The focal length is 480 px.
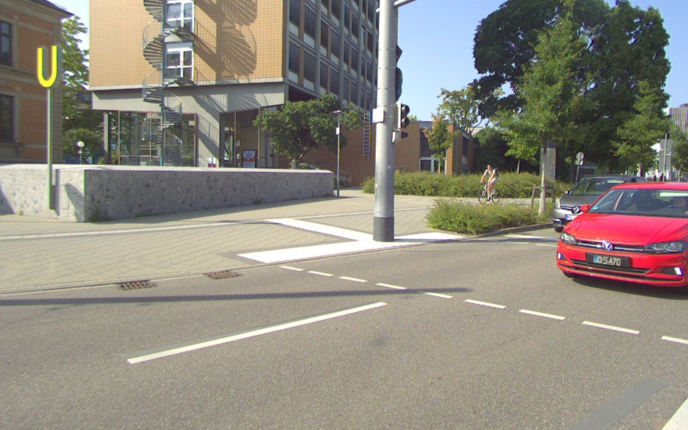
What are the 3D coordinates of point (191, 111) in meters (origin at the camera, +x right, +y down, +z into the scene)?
(-11.97, -7.79, 36.88)

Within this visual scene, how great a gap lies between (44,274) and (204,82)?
103 feet

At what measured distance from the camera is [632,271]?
6.54 m

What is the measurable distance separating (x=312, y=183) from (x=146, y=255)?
14449mm

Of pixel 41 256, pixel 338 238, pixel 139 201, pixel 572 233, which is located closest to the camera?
pixel 572 233

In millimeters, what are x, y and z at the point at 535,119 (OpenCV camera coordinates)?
(6604, -3183, 16491)

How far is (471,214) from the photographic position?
43.6 feet

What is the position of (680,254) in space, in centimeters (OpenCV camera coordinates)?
(425, 48, 618)

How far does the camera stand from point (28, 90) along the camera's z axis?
2801 centimetres

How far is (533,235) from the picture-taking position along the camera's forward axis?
12.6 m

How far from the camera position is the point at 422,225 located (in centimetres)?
1398

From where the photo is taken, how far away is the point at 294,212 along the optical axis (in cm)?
1563

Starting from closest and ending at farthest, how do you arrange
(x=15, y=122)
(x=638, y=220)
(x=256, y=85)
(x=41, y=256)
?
1. (x=638, y=220)
2. (x=41, y=256)
3. (x=15, y=122)
4. (x=256, y=85)

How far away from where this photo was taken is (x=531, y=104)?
17.9m

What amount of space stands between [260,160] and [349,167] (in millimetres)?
7535

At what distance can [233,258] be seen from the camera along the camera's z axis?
8.77 metres

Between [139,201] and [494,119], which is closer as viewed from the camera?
[139,201]

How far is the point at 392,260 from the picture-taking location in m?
8.79

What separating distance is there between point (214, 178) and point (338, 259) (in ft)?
29.4

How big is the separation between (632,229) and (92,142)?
43768 millimetres

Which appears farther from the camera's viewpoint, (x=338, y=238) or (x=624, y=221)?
(x=338, y=238)

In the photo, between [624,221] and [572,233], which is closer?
[624,221]

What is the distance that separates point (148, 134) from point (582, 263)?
108 feet
